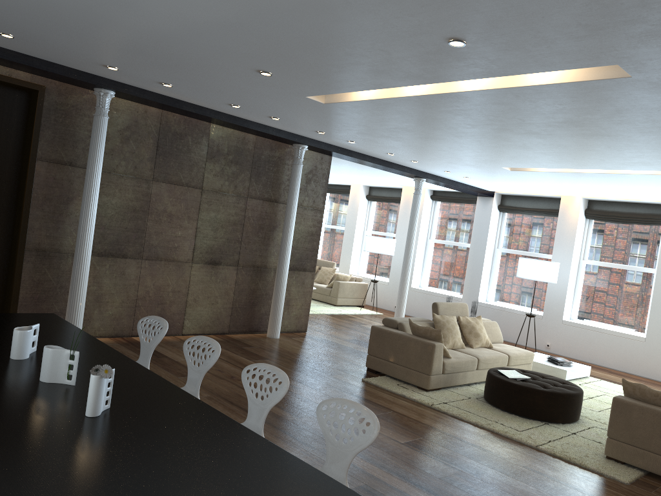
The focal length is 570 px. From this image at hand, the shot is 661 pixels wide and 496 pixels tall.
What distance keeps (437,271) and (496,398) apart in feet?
23.2

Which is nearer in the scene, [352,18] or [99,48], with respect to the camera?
[352,18]

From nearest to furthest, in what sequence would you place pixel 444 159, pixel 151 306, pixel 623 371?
1. pixel 151 306
2. pixel 444 159
3. pixel 623 371

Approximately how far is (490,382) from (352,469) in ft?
9.31

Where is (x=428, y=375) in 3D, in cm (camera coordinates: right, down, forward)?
(114, 147, 662)

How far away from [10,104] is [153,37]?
274cm

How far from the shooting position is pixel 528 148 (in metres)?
6.77

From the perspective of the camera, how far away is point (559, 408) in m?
6.05

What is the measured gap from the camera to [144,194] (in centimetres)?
717

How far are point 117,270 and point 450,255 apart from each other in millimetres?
8078

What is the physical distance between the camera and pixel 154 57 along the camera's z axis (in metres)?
5.07

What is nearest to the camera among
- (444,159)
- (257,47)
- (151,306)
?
(257,47)

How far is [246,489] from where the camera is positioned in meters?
2.07

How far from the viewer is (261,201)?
27.6 feet

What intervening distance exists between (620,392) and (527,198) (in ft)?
15.8

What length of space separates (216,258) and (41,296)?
2.30m

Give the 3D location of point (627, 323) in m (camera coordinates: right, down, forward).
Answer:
(5.35, 1.36, 10.29)

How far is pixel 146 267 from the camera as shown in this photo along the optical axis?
7.30 meters

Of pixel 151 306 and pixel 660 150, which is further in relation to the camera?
pixel 151 306

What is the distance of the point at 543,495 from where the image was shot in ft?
13.8

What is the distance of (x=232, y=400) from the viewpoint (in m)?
5.34

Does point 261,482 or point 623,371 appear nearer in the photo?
point 261,482

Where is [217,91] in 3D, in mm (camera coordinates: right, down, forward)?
(-1201, -1668, 6101)
